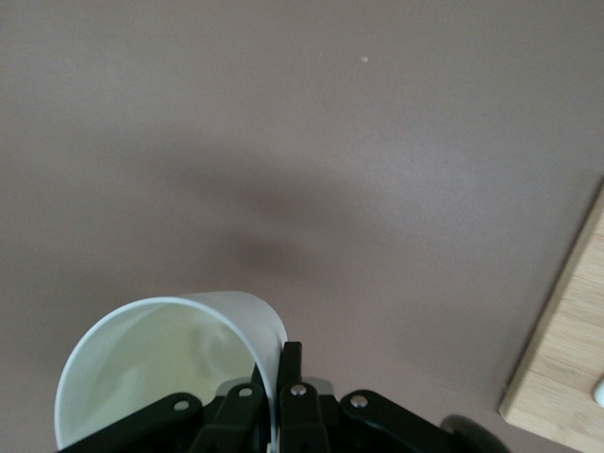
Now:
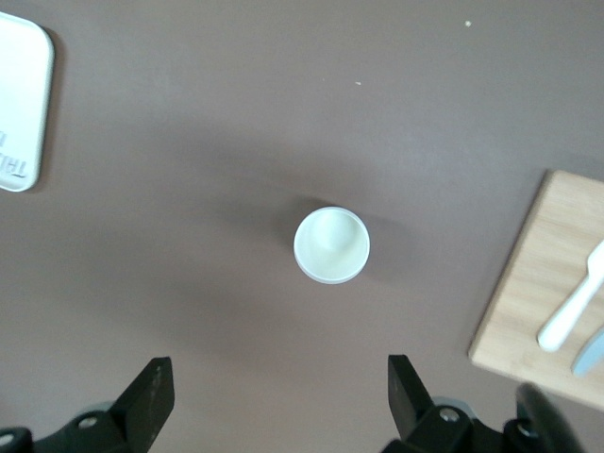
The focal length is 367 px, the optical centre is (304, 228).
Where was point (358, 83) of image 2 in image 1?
[364, 59]
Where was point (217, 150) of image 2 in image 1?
[182, 141]
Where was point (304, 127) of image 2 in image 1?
[294, 114]
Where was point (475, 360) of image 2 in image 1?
[509, 420]
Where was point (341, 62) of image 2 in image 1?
[343, 33]
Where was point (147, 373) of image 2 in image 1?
on the gripper
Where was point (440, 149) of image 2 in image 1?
[467, 146]
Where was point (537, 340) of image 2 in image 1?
[593, 398]
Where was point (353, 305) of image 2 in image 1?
[351, 344]
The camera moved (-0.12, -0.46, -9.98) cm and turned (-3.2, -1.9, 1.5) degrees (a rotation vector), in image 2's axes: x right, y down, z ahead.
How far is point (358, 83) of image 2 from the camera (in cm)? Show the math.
Match in image 1: (364, 59)
Lens distortion: small
With the camera's turn undone = (364, 59) rotated by (3.2, 1.9, -1.5) degrees = (374, 31)
Parallax in y = 31 - 83 = -52 px
Pixels from centre = 31 - 228 = -197 px
Depth = (focal length * move down - pixels from centre * move ahead) / parallax = (367 * (-0.46) - (-197) * (-9.98)) / (-52) = (-168.82 - 1966.06) / (-52) = -2134.88 / (-52) = 41.1 cm
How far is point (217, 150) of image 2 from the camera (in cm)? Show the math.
Match in image 1: (182, 141)
Lens distortion: small
With the camera's turn undone = (182, 141) rotated by (3.2, 1.9, -1.5) degrees = (191, 123)
Parallax in y = 123 - 150 = -27 px
Pixels from centre = 123 - 228 = -105 px
Depth = (focal length * move down - pixels from centre * move ahead) / parallax = (367 * (-0.46) - (-105) * (-9.98)) / (-27) = (-168.82 - 1047.9) / (-27) = -1216.72 / (-27) = 45.1 cm
